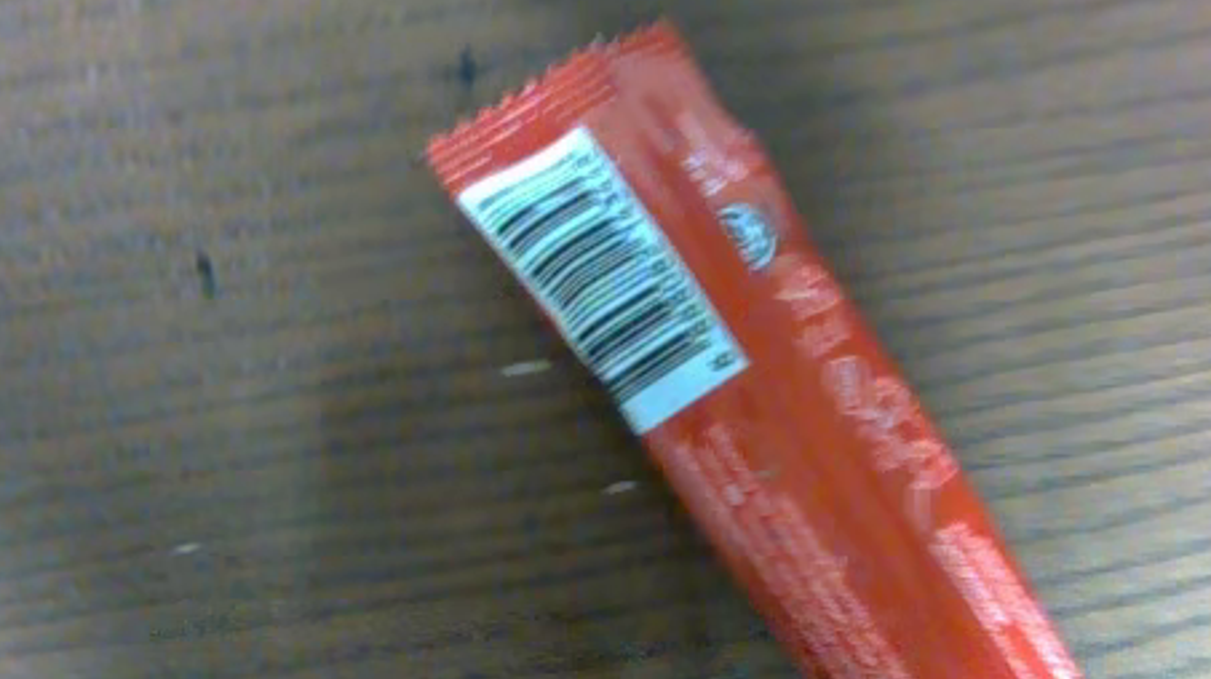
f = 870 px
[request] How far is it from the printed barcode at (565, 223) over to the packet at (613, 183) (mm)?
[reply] 6 mm
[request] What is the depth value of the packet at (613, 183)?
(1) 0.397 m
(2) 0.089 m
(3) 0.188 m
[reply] 2
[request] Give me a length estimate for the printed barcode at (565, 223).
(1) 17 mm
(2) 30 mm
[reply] 2
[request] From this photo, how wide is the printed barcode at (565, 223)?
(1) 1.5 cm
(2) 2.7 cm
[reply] 1
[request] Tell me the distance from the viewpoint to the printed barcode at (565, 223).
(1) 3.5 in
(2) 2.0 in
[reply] 1
